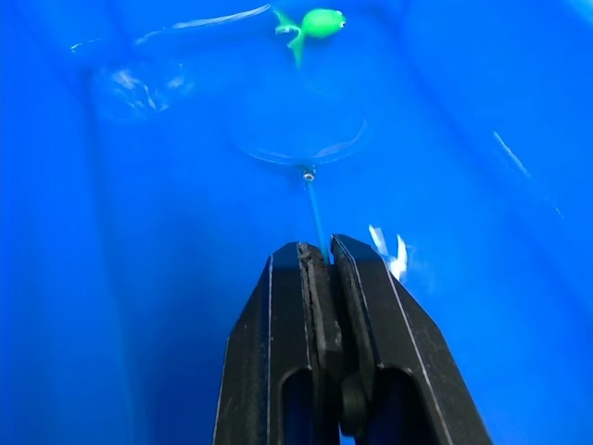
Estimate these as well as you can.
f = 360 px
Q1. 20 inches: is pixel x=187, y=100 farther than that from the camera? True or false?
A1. False

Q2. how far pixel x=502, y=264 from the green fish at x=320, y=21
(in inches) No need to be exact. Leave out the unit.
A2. 6

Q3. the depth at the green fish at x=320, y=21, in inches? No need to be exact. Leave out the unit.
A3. 7

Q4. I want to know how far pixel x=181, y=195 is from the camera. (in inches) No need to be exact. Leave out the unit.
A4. 6

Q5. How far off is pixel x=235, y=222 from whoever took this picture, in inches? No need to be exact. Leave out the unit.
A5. 6

